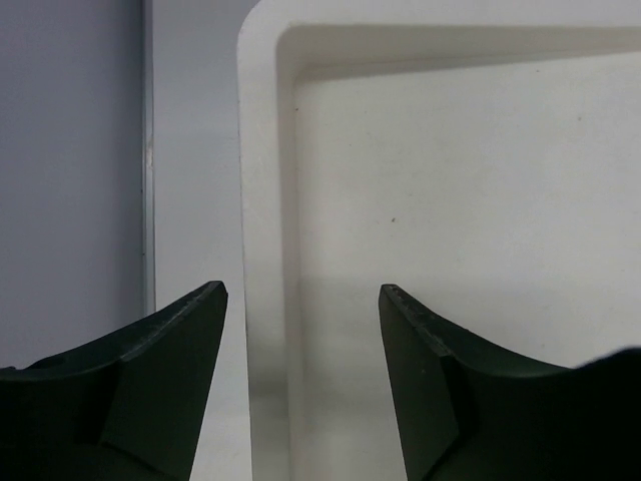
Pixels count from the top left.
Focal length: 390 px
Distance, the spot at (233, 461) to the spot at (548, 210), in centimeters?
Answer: Around 41.5 centimetres.
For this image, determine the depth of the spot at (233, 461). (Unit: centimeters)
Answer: Around 43.2 centimetres.
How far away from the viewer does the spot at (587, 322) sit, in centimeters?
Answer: Around 16.2 centimetres.
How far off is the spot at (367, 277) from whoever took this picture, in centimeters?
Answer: Around 17.1 centimetres.
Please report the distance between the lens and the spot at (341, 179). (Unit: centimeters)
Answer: Around 17.0 centimetres.
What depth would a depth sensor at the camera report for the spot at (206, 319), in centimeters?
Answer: Around 12.8 centimetres.
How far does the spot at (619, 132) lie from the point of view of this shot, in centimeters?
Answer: Around 15.8 centimetres.
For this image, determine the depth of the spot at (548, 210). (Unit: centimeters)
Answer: Around 16.2 centimetres.
